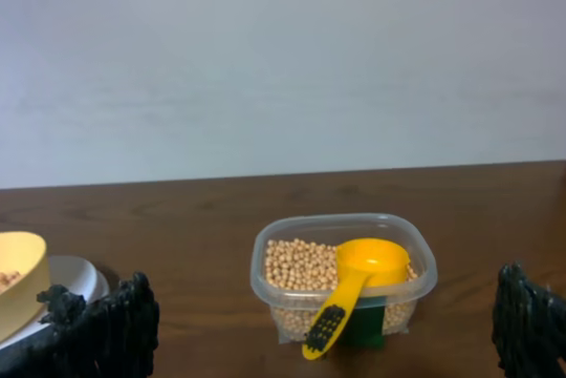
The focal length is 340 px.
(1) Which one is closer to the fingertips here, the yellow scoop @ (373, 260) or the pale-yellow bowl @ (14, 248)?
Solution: the yellow scoop
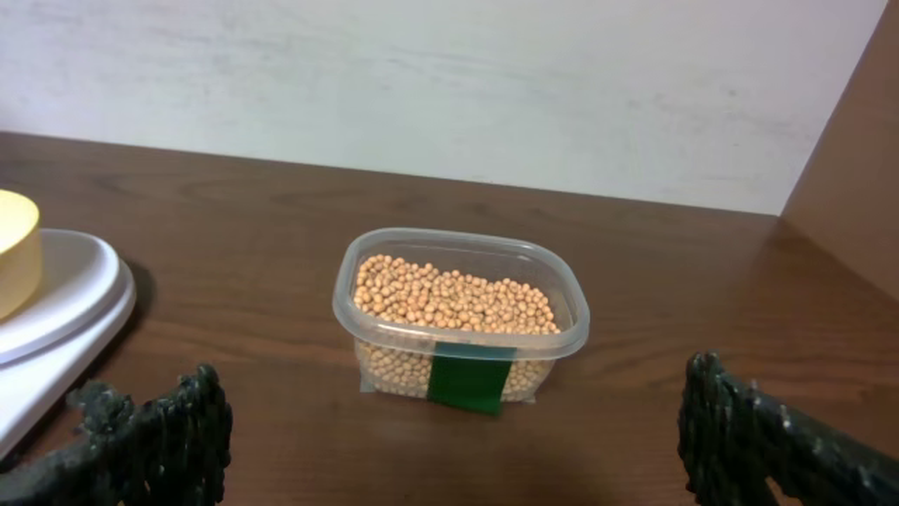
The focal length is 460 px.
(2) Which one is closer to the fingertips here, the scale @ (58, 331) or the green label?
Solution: the green label
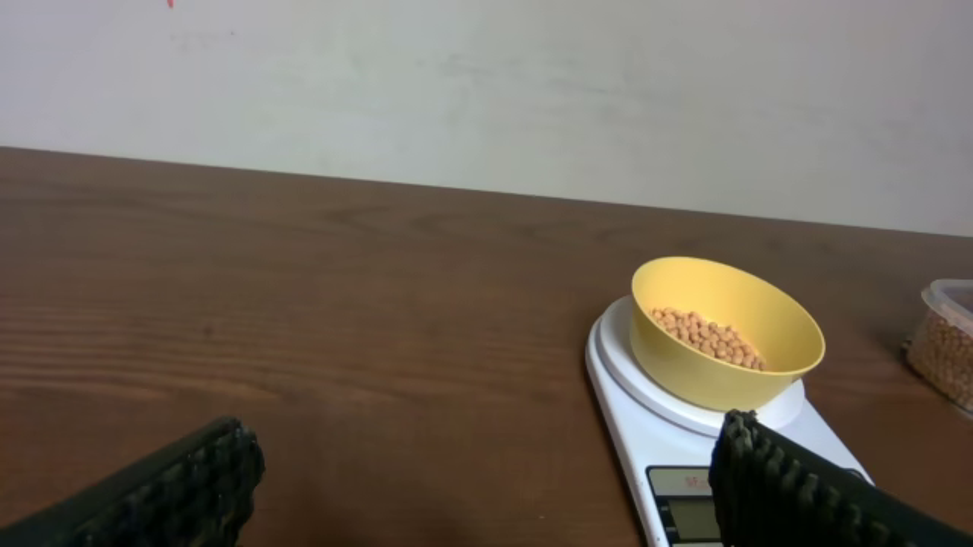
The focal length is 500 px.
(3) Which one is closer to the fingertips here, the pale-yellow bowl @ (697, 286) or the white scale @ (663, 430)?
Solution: the white scale
